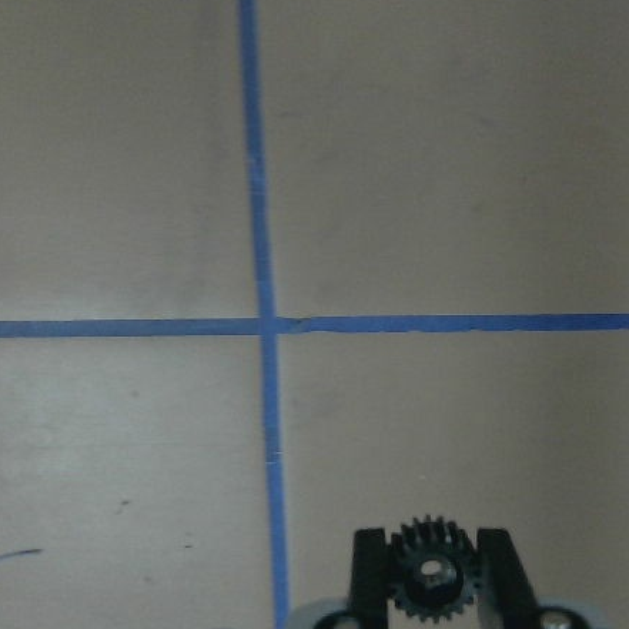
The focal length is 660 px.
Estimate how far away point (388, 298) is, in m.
0.390
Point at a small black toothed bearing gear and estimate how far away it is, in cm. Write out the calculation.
Position in the image: (434, 578)
Edges: (435, 521), (435, 621)
Size in the image = 621 − 521 = 100 px
Actual size ≈ 2.1 cm
Depth = focal length × actual size / size in the image = 660 × 2.1 / 100 = 13.9 cm
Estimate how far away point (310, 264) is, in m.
0.387
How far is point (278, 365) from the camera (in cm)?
39.8
